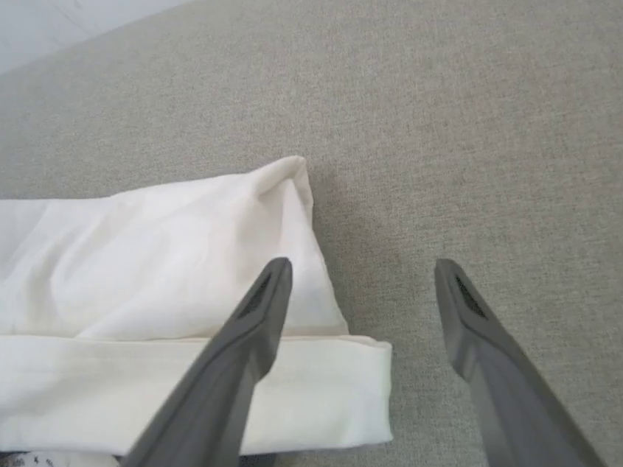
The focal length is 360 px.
closest to lens, pixel (116, 162) or pixel (566, 315): Pixel (566, 315)
farther item, pixel (253, 39) vs pixel (408, 269): Pixel (253, 39)
pixel (475, 116) distance from lens: 19.4 centimeters
camera-nearest of pixel (16, 462) and pixel (614, 234): Pixel (614, 234)
range pixel (408, 269) to pixel (16, 462): 25.6 centimeters
